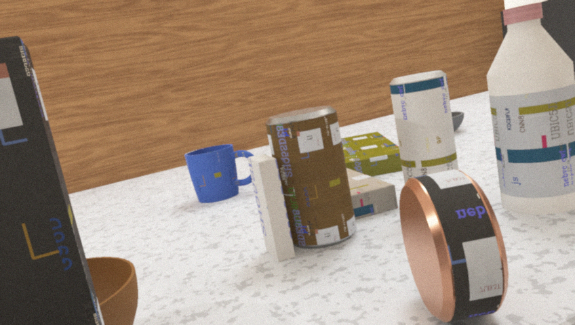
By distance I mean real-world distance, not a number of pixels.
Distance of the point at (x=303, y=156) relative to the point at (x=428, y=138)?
approximately 122 millimeters
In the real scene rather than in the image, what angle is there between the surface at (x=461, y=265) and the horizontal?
approximately 83 deg
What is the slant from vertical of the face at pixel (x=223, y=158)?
approximately 1 deg
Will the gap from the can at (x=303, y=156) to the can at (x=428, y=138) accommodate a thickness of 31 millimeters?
yes
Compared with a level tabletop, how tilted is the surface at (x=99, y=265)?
approximately 87 deg
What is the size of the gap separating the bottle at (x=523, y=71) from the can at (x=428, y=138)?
approximately 35 millimeters
